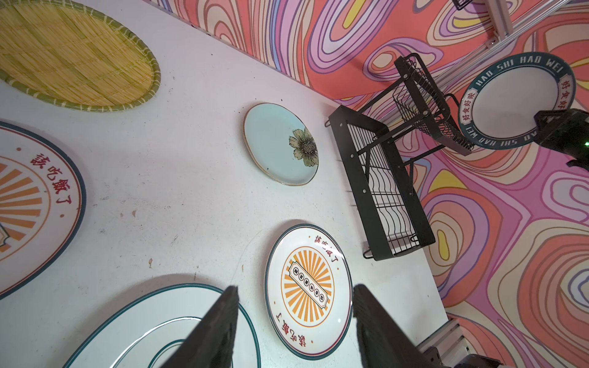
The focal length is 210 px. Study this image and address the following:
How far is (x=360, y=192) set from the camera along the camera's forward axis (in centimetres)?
50.9

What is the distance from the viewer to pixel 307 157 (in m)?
0.50

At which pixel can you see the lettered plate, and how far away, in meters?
[517, 100], 0.487 meters

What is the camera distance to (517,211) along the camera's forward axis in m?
0.58

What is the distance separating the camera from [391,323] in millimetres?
70

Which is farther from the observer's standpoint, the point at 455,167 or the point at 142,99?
the point at 455,167

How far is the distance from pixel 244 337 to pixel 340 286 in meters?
0.22

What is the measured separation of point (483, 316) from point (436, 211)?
306 mm

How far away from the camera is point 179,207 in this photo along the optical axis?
30.0cm

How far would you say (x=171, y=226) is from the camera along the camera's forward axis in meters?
0.28

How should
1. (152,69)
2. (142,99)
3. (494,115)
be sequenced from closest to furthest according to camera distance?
(142,99) < (152,69) < (494,115)

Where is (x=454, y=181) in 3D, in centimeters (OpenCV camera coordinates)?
(54.6, 0.1, 70.9)

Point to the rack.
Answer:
(382,178)

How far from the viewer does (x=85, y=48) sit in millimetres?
298

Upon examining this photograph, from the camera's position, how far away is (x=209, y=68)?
0.44 metres

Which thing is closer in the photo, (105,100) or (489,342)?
(105,100)

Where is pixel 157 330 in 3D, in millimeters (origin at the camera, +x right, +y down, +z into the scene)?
(-158, 160, 235)

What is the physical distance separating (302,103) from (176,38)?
0.33 metres

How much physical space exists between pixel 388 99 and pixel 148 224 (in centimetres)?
87.8
